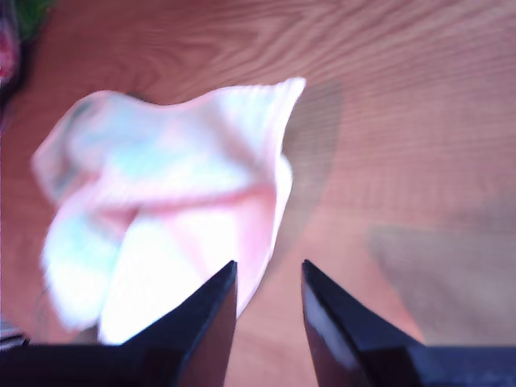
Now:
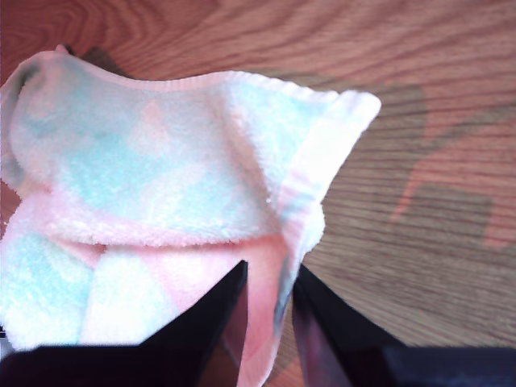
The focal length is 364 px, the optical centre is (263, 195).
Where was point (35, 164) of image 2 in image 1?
[85, 159]
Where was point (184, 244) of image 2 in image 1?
[194, 200]
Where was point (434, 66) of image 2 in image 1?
[341, 66]
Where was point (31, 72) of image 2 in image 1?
[85, 105]
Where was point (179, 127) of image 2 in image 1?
[191, 127]
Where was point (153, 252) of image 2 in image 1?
[171, 212]
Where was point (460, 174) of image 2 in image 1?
[358, 122]
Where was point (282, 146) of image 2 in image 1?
[257, 120]
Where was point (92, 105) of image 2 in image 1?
[129, 121]
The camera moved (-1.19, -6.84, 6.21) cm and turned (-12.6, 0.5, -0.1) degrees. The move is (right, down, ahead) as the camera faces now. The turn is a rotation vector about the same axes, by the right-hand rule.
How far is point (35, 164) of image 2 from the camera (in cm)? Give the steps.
Same point in image 1: (85, 159)
Lens distortion: small
Without the rotation = (85, 159) rotated by (12.6, -0.5, 0.1) degrees = (72, 74)
Parallax in y = 74 − 164 = -90 px
Pixels from centre = 74 − 195 = -121 px
Depth = (focal length × move down − pixels from centre × move ahead) / parallax = (364 × (-6.84) − (-121) × 6.21) / (-90) = (-2489.76 − (-751.41)) / (-90) = -1738.35 / (-90) = 19.3 cm
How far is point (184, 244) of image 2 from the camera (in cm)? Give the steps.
Same point in image 1: (194, 200)
Lens distortion: small
Without the rotation = (194, 200) rotated by (12.6, -0.5, 0.1) degrees = (189, 119)
Parallax in y = 119 − 244 = -125 px
Pixels from centre = 119 − 195 = -76 px
Depth = (focal length × move down − pixels from centre × move ahead) / parallax = (364 × (-6.84) − (-76) × 6.21) / (-125) = (-2489.76 − (-471.96)) / (-125) = -2017.8 / (-125) = 16.1 cm
